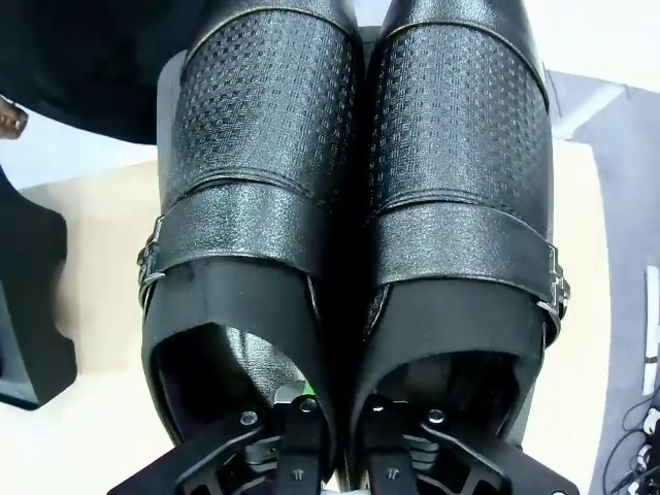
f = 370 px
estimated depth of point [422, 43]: 0.107m
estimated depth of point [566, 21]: 0.247m
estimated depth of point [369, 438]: 0.085m
